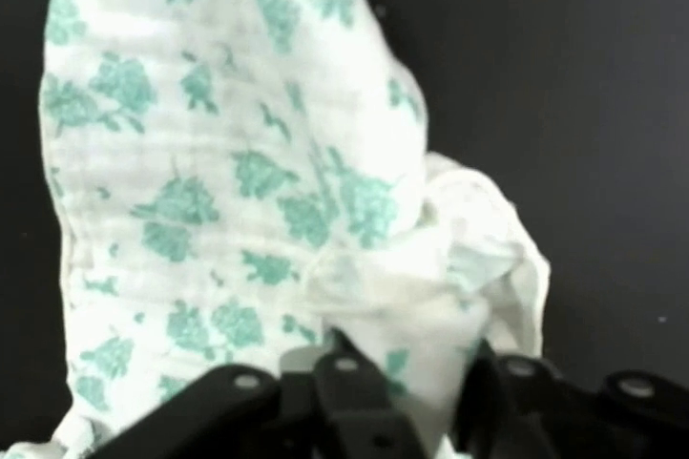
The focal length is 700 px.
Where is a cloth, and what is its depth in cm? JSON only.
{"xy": [269, 223], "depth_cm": 16.7}
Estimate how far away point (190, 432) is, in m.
0.106
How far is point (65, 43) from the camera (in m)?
0.154
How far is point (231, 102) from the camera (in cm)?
15.6
